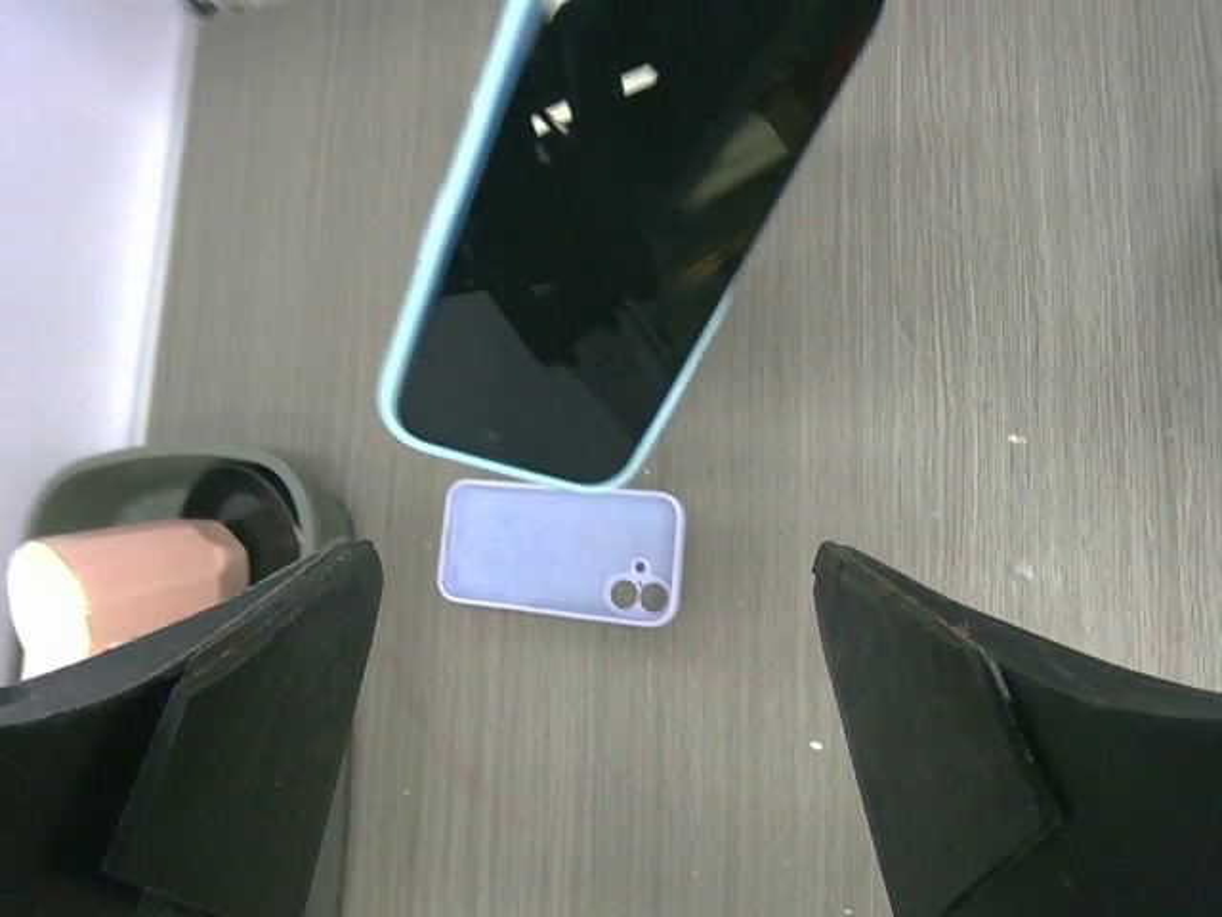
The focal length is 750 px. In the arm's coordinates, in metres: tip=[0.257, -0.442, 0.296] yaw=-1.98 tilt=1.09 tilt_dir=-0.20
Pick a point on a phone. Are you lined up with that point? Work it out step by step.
Phone: at (638, 132)
Spot straight below the gripper: (788, 580)
Gap right in the image ≈ 0.008 m (measured in the arm's xy plane; from this camera angle, the point appears left of the landing spot)
Gap up in the image ≈ 0.092 m
Image right, in the arm's axes = (cos(yaw), sin(yaw)) = (cos(-1.98), sin(-1.98)) = (-0.398, -0.917)
Image up, in the arm's axes = (-sin(yaw), cos(yaw)) = (0.917, -0.398)
Move = gap right × image right + gap up × image up = 0.008 × (-0.398, -0.917) + 0.092 × (0.917, -0.398) = (0.081, -0.044) m
Target = tip + move = (0.257, -0.442) + (0.081, -0.044) = (0.338, -0.486) m
Length of the move = √(0.081² + (-0.044)²) = 0.092 m
Lined up (within 0.02 m)? 0.092 ≥ 0.02, so no
